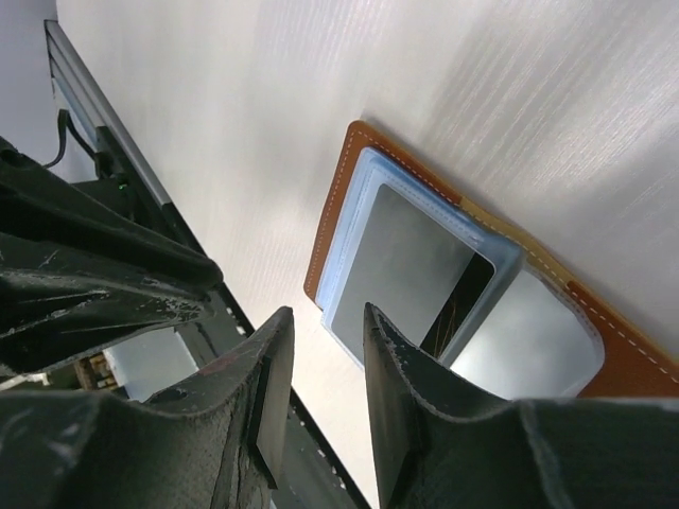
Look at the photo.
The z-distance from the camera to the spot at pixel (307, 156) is 21 centimetres.
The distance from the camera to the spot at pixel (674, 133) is 10 centimetres.
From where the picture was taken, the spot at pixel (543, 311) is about 13 centimetres away.
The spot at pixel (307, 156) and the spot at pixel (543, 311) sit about 13 centimetres from each other.
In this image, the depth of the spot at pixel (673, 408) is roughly 3 centimetres.
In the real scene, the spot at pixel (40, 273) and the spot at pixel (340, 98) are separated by 13 centimetres, point to point.
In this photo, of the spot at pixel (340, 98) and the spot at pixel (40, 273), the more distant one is the spot at pixel (340, 98).
